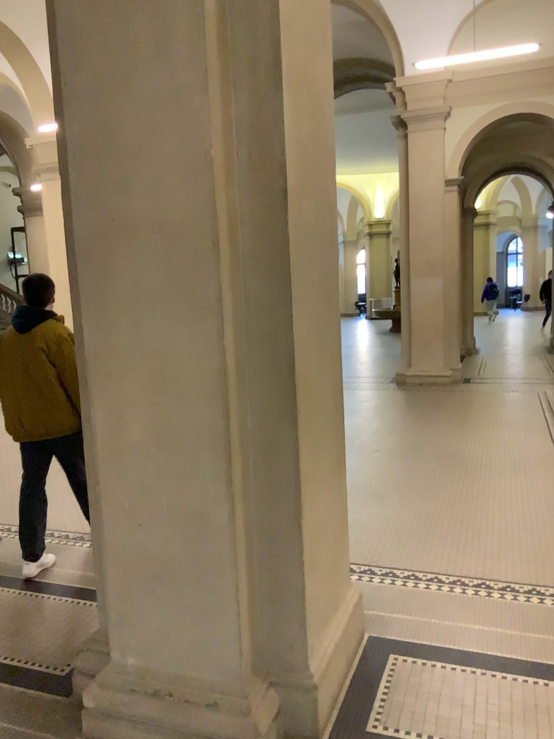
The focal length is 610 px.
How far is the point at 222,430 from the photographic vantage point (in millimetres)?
2047

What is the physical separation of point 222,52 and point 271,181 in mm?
437

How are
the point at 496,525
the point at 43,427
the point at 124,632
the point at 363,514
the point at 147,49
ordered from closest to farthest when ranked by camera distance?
the point at 147,49
the point at 124,632
the point at 43,427
the point at 496,525
the point at 363,514

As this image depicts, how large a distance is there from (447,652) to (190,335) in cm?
180

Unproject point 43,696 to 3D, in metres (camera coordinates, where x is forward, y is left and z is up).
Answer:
(2.47, 0.94, -1.35)

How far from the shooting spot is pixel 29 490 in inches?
143

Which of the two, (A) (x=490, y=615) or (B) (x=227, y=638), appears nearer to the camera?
(B) (x=227, y=638)

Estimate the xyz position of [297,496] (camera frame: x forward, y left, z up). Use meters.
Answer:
(2.19, -0.08, -0.48)

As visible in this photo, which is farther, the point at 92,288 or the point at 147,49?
the point at 92,288

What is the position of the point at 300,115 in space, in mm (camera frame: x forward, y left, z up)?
(2213, -88, 890)

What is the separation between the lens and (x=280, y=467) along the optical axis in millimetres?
2127

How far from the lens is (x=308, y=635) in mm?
2303

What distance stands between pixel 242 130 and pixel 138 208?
1.43ft

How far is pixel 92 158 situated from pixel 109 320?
539 millimetres

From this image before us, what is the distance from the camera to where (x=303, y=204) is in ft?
7.41

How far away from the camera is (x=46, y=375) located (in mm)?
3570

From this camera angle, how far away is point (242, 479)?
83.2 inches

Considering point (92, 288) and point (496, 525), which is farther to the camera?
point (496, 525)

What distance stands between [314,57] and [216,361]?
4.06 feet

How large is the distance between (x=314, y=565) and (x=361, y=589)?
0.98 metres

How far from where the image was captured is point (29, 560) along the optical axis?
368cm

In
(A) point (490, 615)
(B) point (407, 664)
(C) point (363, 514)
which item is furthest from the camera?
(C) point (363, 514)

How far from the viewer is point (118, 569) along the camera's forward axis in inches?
87.8
